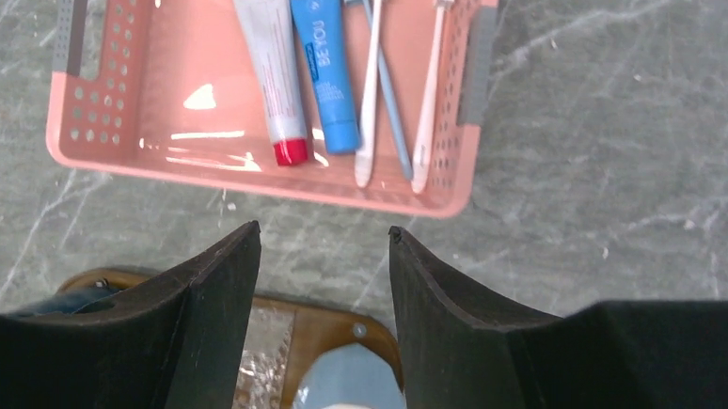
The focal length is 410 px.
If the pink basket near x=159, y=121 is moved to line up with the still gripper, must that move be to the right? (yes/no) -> Yes.
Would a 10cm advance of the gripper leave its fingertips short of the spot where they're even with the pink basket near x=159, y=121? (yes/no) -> Yes.
